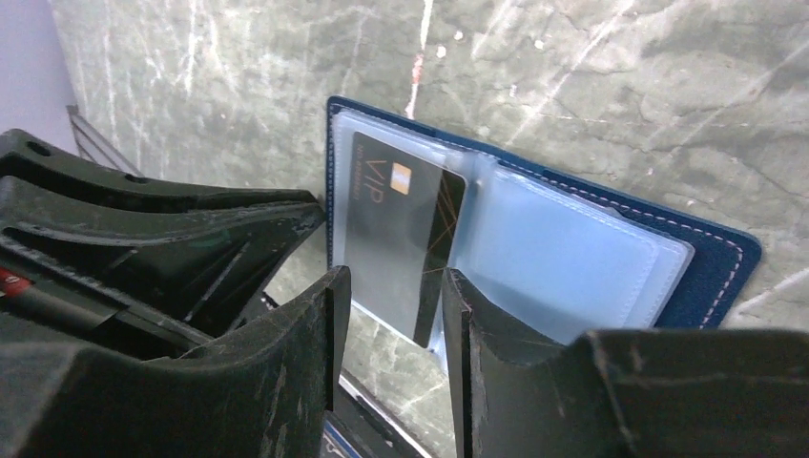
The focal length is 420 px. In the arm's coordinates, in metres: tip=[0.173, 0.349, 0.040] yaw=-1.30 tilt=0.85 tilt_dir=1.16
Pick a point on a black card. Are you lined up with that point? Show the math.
Black card: at (405, 197)
Going straight down, the gripper lands at: (432, 260)
Offset right in the image ≈ -0.012 m
Offset up in the image ≈ 0.023 m
Image right, in the arm's axes = (cos(yaw), sin(yaw)) = (cos(-1.30), sin(-1.30)) = (0.267, -0.964)
Image up, in the arm's axes = (-sin(yaw), cos(yaw)) = (0.964, 0.267)
Move = offset right × image right + offset up × image up = -0.012 × (0.267, -0.964) + 0.023 × (0.964, 0.267) = (0.019, 0.018) m
New position = tip + move = (0.173, 0.349) + (0.019, 0.018) = (0.192, 0.367) m
Length of the move = √(0.019² + 0.018²) = 0.026 m
Lined up (within 0.02 m)? 0.026 ≥ 0.02, so no
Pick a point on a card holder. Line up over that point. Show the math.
Card holder: at (675, 238)
Going straight down, the gripper lands at: (432, 260)
Offset right in the image ≈ 0.077 m
Offset up in the image ≈ 0.028 m
Image right, in the arm's axes = (cos(yaw), sin(yaw)) = (cos(-1.30), sin(-1.30)) = (0.267, -0.964)
Image up, in the arm's axes = (-sin(yaw), cos(yaw)) = (0.964, 0.267)
Move = offset right × image right + offset up × image up = 0.077 × (0.267, -0.964) + 0.028 × (0.964, 0.267) = (0.048, -0.067) m
New position = tip + move = (0.173, 0.349) + (0.048, -0.067) = (0.221, 0.282) m
Length of the move = √(0.048² + (-0.067)²) = 0.082 m
Lined up before the move (within 0.02 m)? 0.082 ≥ 0.02, so no
